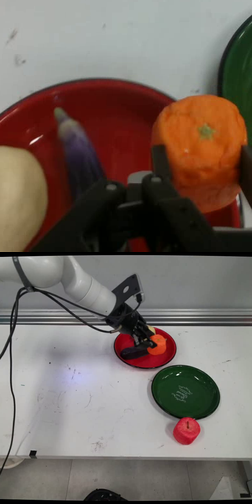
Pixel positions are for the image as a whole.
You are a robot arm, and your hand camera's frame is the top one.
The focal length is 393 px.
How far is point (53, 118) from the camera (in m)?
0.37
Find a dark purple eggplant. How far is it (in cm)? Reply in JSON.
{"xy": [81, 158], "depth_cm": 32.3}
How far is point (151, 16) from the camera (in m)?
0.42
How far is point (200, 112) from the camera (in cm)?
19.0
